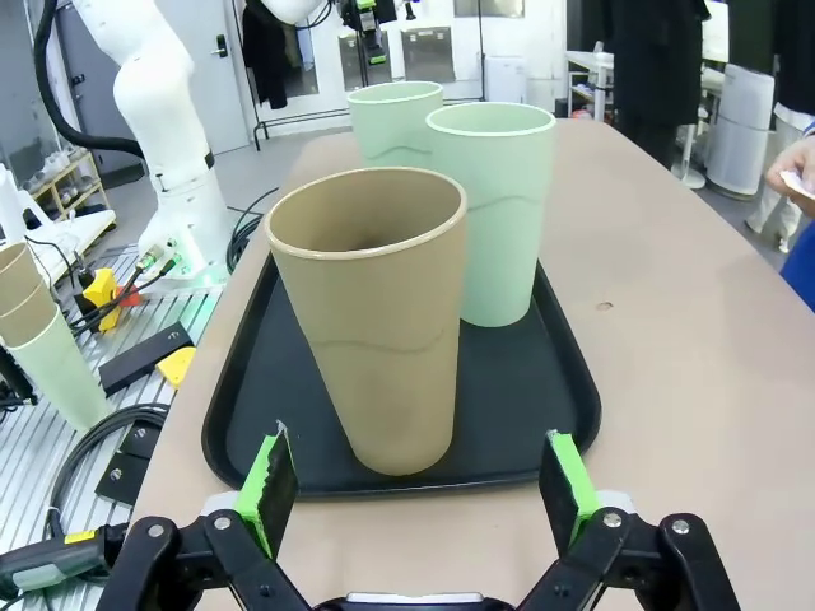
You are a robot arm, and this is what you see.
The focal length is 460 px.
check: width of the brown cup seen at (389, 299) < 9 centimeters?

yes

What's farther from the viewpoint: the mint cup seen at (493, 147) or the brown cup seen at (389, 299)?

mint cup

